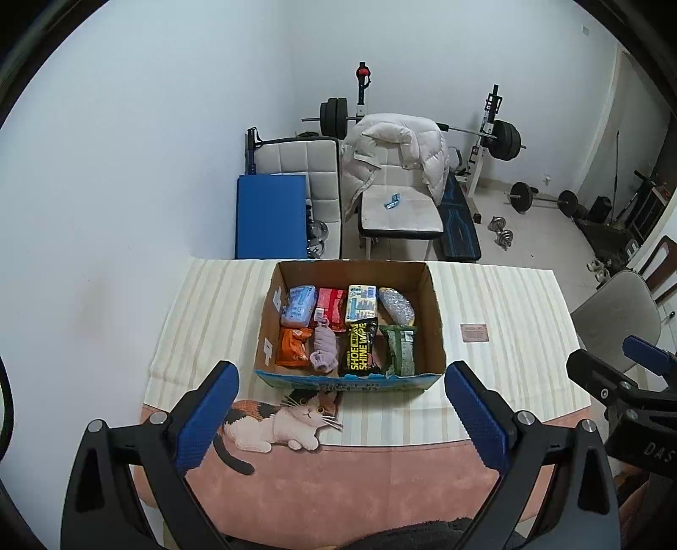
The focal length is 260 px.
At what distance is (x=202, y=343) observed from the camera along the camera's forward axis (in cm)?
57.5

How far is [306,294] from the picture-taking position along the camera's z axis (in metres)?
0.59

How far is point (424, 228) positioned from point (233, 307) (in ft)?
3.21

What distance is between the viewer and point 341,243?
1181 mm

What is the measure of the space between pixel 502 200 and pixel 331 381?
2.54 metres

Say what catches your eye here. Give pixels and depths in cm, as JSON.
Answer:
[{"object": "red pack", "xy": [330, 302], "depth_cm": 58.5}, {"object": "green pack", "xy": [400, 350], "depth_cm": 49.4}, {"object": "blue pack", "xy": [300, 305], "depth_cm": 56.6}, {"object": "orange pack", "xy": [293, 347], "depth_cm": 51.2}, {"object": "lilac sock", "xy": [325, 350], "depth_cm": 50.9}, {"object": "black shoe-wipe pack", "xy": [359, 349], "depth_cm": 52.0}]

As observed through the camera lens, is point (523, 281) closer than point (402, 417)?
No

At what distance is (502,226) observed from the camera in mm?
1749

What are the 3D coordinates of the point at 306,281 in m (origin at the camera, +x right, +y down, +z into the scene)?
(-0.075, -0.009, 0.615)

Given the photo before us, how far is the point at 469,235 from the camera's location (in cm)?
161.4

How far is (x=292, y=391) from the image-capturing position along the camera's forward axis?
50.9 cm

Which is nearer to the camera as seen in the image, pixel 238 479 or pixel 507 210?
pixel 238 479

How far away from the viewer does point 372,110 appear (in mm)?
1731

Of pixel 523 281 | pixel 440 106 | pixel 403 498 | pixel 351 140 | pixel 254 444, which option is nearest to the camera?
pixel 403 498

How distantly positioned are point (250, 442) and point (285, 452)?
2.99 inches

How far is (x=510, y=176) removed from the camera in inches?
80.67

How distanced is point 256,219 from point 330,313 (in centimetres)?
64.5

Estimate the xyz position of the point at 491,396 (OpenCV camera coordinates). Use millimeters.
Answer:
(59, 42, 80)
